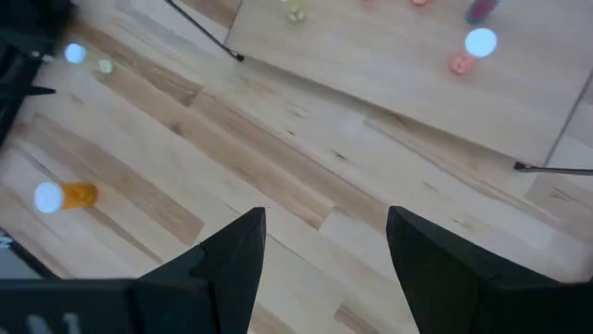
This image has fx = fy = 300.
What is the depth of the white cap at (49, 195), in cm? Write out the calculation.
Actual size: about 4.4 cm
Edges: (49, 182), (49, 212)
Size in pixels = 212 - 182 = 30 px
Depth = focal length * actual size / size in pixels = 300 * 4.4 / 30 = 44.0 cm
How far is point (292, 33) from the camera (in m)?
0.38
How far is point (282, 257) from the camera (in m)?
0.42
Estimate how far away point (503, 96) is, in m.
0.33
